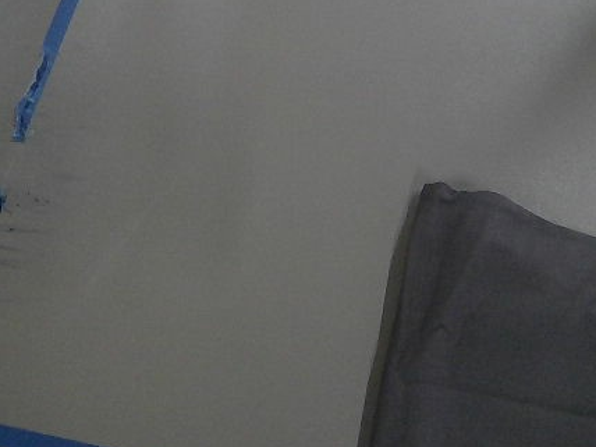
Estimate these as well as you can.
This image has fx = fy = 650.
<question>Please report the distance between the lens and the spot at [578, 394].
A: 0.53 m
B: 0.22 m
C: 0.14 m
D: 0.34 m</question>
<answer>D</answer>
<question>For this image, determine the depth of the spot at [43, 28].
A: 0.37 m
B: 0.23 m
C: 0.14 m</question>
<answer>A</answer>
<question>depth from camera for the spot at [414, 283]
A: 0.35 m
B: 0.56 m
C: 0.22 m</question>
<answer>A</answer>
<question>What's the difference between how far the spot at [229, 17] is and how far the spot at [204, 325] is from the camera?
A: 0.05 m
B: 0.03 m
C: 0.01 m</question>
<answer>A</answer>
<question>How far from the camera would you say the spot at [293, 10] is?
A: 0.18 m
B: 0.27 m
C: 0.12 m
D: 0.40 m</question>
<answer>D</answer>
